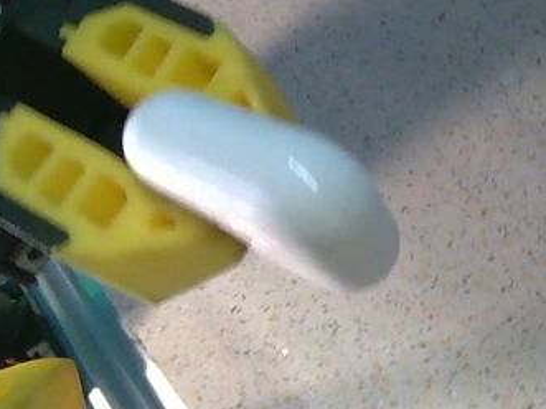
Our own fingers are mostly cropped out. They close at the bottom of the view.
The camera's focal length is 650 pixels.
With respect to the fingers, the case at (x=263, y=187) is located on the left.
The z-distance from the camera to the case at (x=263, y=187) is 5 inches.
